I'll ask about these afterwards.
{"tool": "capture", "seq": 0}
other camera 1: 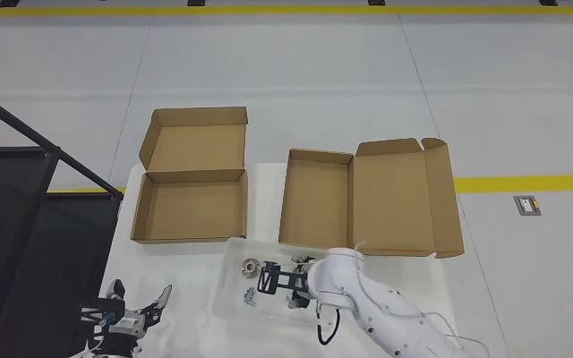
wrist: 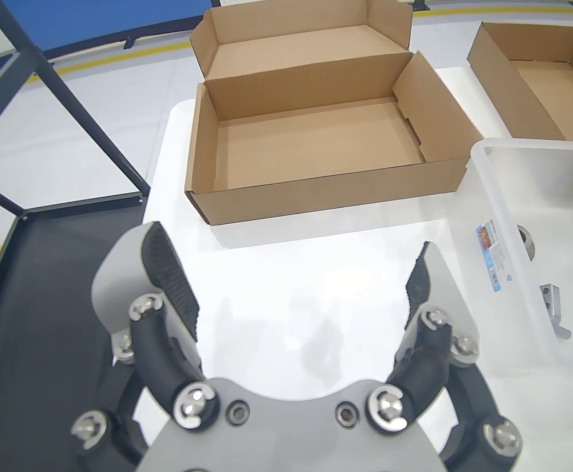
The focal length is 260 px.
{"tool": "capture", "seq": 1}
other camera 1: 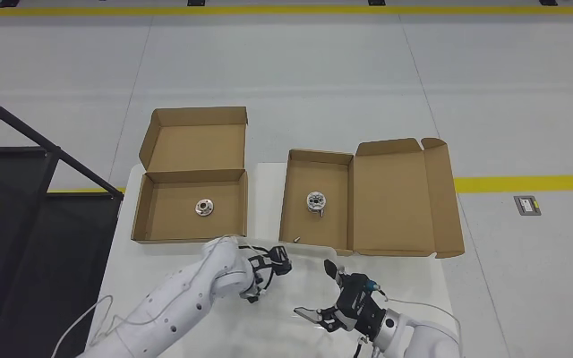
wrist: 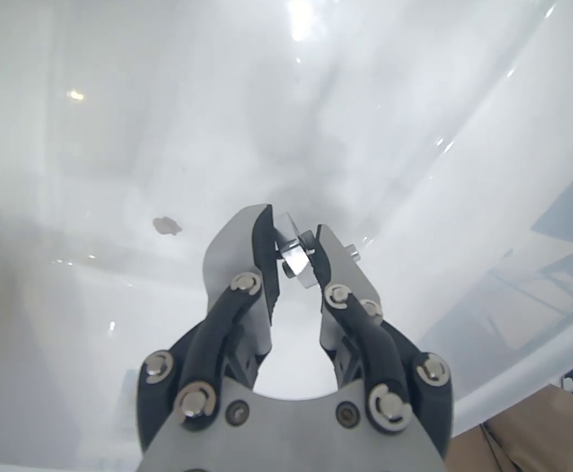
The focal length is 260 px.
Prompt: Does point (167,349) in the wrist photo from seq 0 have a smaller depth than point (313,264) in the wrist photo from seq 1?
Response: yes

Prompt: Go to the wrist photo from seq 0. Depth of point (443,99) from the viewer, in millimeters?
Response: about 314 millimetres

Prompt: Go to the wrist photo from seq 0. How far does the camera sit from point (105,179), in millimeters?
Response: about 1071 millimetres

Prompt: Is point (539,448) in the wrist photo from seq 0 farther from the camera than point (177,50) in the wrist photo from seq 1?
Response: yes

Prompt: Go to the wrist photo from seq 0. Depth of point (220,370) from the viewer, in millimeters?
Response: about 248 millimetres

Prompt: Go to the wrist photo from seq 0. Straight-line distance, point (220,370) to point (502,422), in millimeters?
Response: about 232 millimetres

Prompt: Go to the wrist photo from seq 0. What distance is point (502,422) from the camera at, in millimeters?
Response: about 66 millimetres

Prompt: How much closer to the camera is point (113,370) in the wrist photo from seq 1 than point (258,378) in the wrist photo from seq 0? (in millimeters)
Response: 41 millimetres

